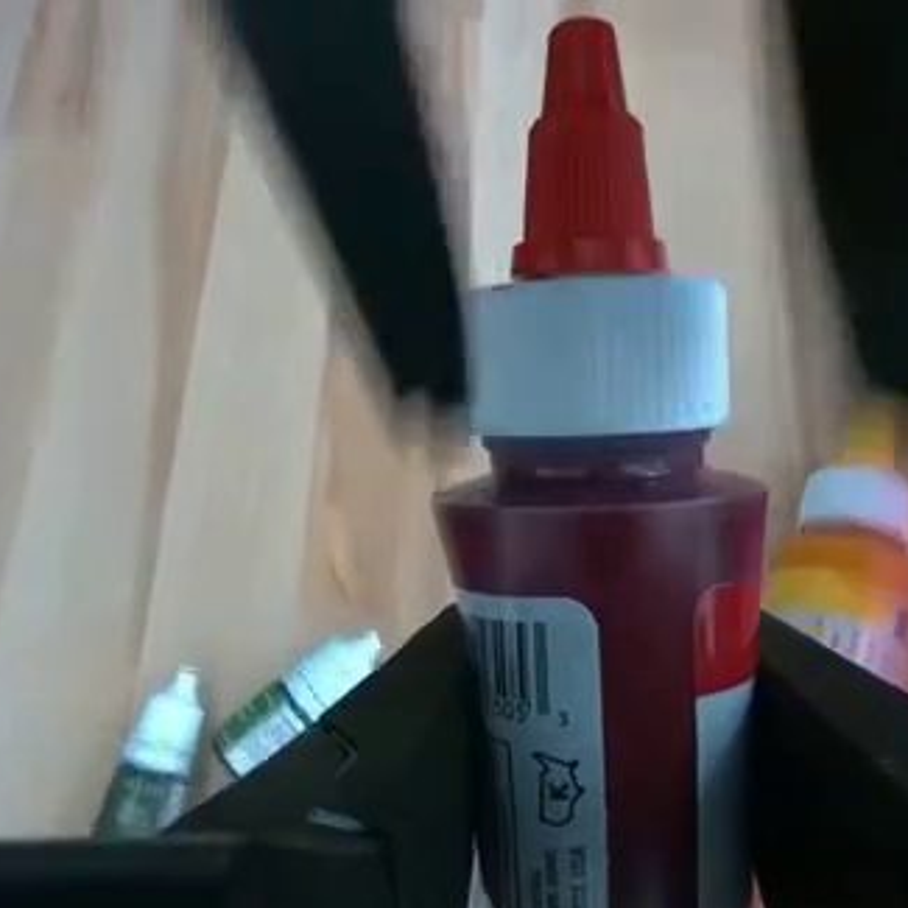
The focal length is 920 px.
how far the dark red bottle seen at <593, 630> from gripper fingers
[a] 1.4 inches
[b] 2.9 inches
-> a
